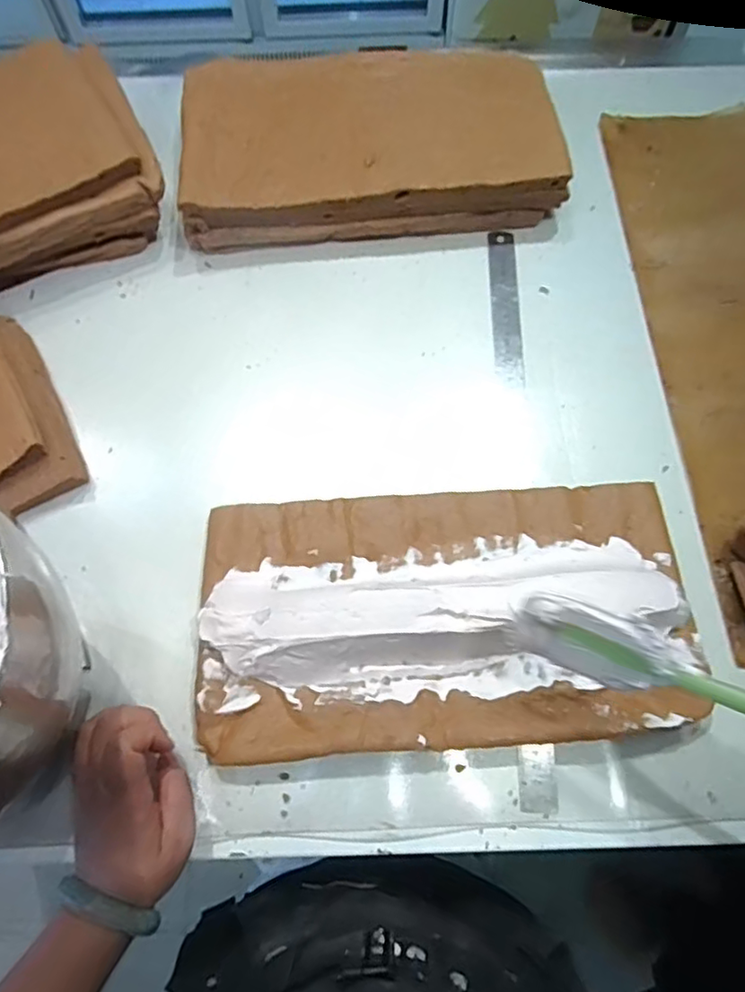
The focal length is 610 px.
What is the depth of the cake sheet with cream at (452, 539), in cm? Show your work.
Opposite edges: (195, 739), (713, 707)
Real span: about 39.0 cm
Apparent span = sqrt((713 - 195)^2 + (739 - 707)^2) = 519 px
Depth = focal length * real span / apparent span = 610 * 39.0 / 519 = 45.8 cm
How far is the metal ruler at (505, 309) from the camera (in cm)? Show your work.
Opposite edges: (499, 233), (510, 385)
Real span: about 15.1 cm
Apparent span = sqrt((510 - 499)^2 + (385 - 233)^2) = 152 px
Depth = focal length * real span / apparent span = 610 * 15.1 / 152 = 60.6 cm
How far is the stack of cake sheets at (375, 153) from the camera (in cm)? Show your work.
Opposite edges: (178, 166), (567, 145)
Real span: about 40.6 cm
Apparent span = sqrt((567 - 178)^2 + (166 - 145)^2) = 390 px
Depth = focal length * real span / apparent span = 610 * 40.6 / 390 = 63.5 cm
